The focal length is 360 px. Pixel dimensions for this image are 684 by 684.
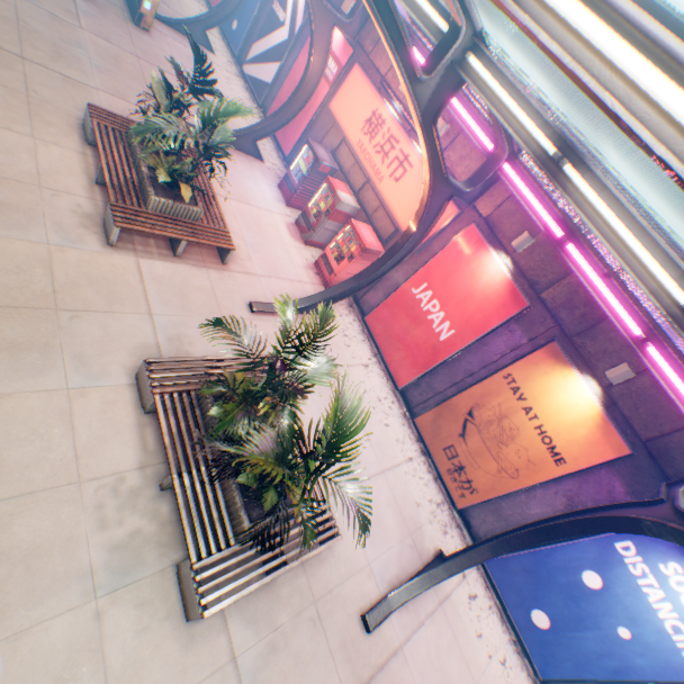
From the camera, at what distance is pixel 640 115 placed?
1.77 meters

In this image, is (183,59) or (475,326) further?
(183,59)

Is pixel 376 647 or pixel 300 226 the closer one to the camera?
pixel 376 647

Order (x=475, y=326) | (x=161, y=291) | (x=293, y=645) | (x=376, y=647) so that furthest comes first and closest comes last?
(x=475, y=326) > (x=161, y=291) > (x=376, y=647) > (x=293, y=645)

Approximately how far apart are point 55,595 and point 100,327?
13.3 ft

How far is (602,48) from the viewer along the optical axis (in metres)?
1.81

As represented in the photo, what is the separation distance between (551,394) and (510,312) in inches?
82.6

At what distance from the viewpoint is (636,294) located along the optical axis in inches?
278

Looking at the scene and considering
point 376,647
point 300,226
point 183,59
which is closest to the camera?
point 376,647

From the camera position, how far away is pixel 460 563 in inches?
292

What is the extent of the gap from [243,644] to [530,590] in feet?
22.1

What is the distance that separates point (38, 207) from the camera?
23.3 ft

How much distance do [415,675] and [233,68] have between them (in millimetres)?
22554

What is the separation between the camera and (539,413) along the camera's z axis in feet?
26.7

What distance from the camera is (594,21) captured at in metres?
1.83

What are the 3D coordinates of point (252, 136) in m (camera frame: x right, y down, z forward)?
(-3.12, -7.20, 12.80)

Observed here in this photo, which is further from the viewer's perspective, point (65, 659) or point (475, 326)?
point (475, 326)

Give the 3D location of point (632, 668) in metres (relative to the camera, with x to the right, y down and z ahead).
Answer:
(5.80, 6.51, 6.97)

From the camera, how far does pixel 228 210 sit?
10.8 m

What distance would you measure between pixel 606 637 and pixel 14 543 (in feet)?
34.6

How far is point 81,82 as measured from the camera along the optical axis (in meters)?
9.86

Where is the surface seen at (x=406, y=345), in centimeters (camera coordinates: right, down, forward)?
(194, 12, 1067)

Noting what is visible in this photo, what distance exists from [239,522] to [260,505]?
390mm
